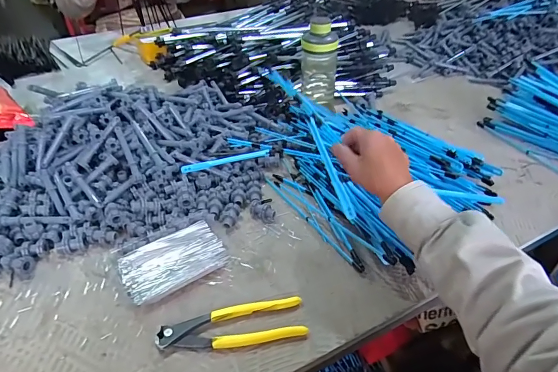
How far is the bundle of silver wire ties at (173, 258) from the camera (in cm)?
50.3
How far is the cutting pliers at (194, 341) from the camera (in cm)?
43.2
